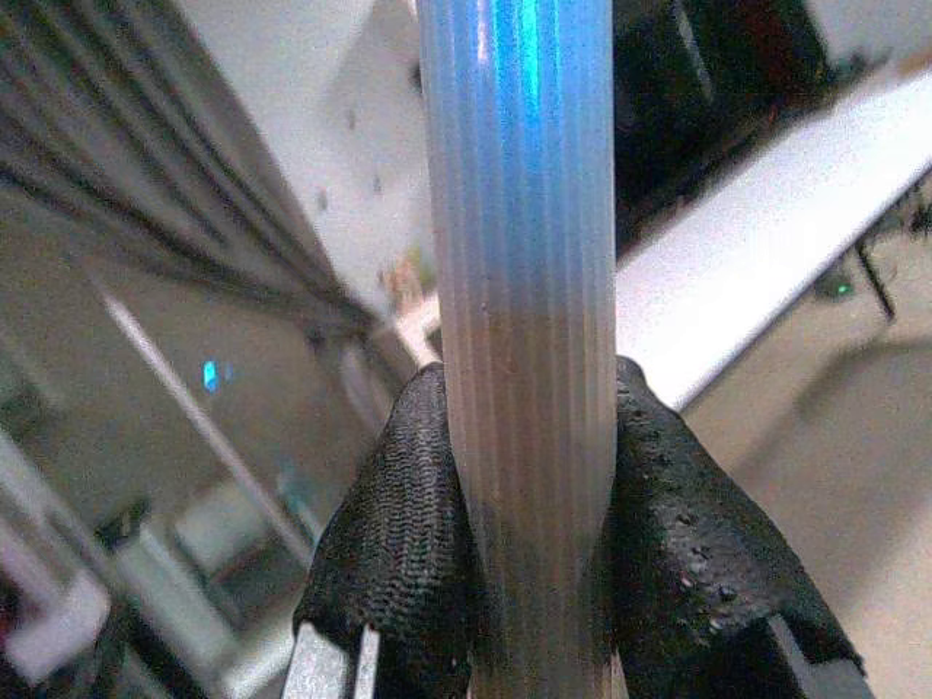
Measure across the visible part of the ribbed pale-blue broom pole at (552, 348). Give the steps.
Actual span ≈ 1.9 cm
Edge pixels: (445, 350), (614, 347)
Span in the image = √((614 − 445)² + (350 − 347)²) = 169 px
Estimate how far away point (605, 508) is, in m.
0.068
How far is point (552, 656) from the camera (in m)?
0.070
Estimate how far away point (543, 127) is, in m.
0.059
